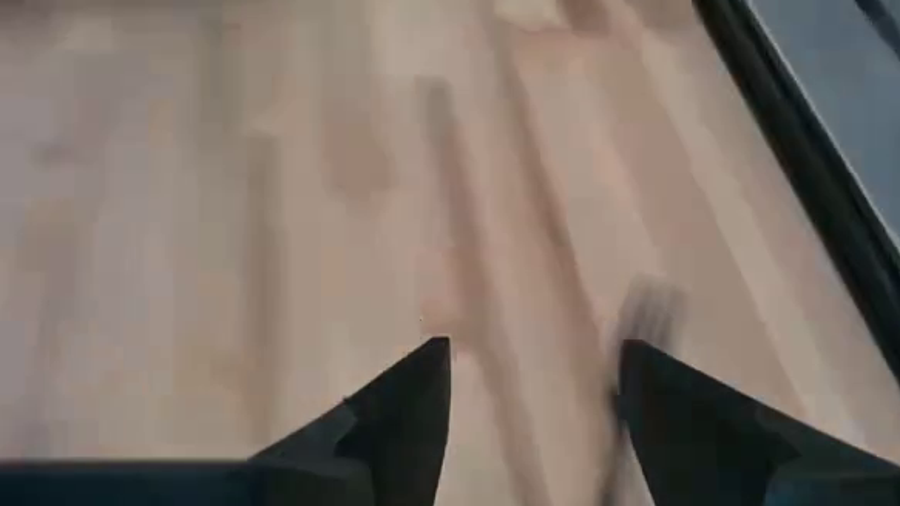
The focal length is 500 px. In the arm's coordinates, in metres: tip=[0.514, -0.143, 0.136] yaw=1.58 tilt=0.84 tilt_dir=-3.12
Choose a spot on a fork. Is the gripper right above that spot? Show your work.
Fork: at (656, 313)
Going straight down, the gripper lands at: (519, 449)
Offset right in the image ~ 0.073 m
Offset up in the image ~ 0.066 m
Image right, in the arm's axes = (cos(yaw), sin(yaw)) = (cos(1.58), sin(1.58)) = (-0.009, 1.000)
Image up, in the arm's axes = (-sin(yaw), cos(yaw)) = (-1.000, -0.009)
Move = offset right * image right + offset up * image up = 0.073 * (-0.009, 1.000) + 0.066 * (-1.000, -0.009) = (-0.067, 0.072) m
Goal = tip + move = (0.514, -0.143) + (-0.067, 0.072) = (0.447, -0.071) m
Distance to move = sqrt((-0.067)**2 + 0.072**2) = 0.098 m
Lined up (within 0.02 m)? 0.098 >= 0.02, so no
